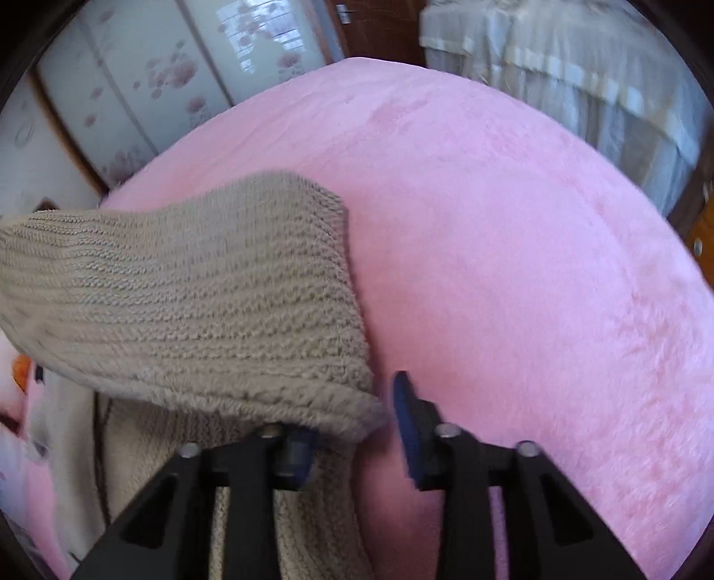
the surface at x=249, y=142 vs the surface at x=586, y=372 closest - the surface at x=586, y=372
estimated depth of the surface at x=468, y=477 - 2 inches
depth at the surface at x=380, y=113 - 12 inches
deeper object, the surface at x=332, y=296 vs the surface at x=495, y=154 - the surface at x=495, y=154
